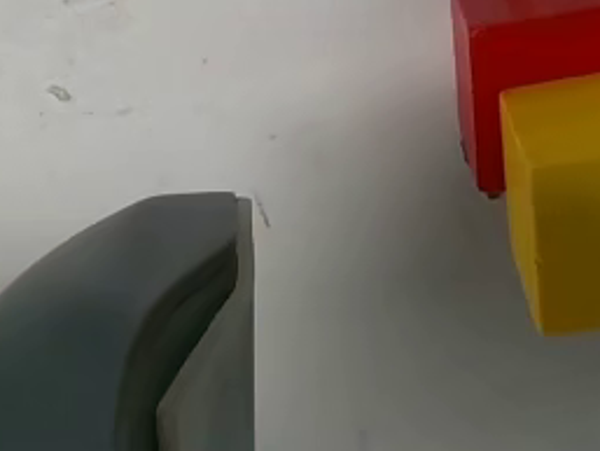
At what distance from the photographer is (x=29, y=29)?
0.805ft

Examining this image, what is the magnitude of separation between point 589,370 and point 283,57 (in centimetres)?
14.2

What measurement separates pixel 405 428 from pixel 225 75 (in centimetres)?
13.7

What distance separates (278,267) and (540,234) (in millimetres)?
110

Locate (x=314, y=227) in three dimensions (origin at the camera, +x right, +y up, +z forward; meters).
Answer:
(0.004, -0.001, 0.274)

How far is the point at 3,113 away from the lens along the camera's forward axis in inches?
10.10

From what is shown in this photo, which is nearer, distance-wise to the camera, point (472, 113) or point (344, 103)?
point (472, 113)

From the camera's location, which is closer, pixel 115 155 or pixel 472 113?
pixel 472 113

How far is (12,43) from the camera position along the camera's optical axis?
0.25 metres

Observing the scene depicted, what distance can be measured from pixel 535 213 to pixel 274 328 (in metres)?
0.12

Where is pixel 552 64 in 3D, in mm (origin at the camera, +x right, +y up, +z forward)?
(55, 35, 209)

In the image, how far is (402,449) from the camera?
0.32m

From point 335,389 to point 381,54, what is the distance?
11.3 cm

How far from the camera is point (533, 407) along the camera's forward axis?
0.30 metres

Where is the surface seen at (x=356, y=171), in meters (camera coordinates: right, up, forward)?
(0.015, 0.015, 0.265)

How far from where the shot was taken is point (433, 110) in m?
0.26

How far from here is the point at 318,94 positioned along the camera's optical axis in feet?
0.83

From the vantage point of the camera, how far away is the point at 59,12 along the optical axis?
0.799ft

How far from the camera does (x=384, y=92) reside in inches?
10.01

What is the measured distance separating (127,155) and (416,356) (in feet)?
0.37
